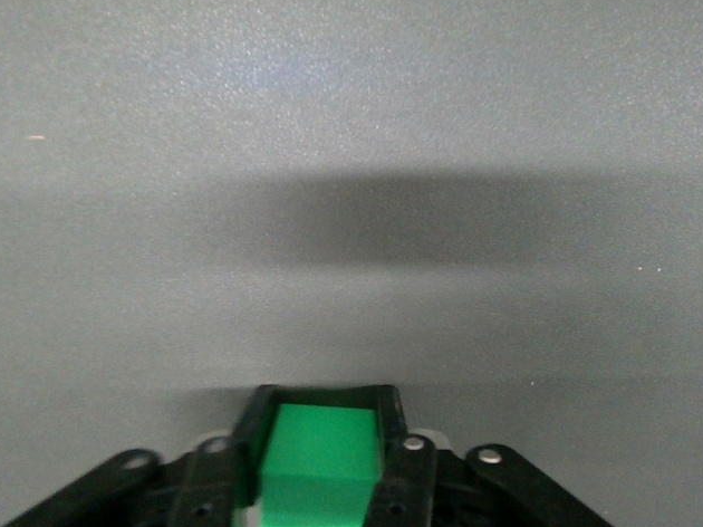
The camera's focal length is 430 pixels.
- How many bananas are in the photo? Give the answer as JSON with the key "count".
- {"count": 0}
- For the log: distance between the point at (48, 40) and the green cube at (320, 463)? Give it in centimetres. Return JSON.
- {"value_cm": 14.5}
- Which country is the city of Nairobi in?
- Kenya
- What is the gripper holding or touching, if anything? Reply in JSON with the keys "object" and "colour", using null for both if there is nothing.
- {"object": "block", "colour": "green"}
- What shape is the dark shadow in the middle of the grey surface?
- A wide, blurry horizontal band
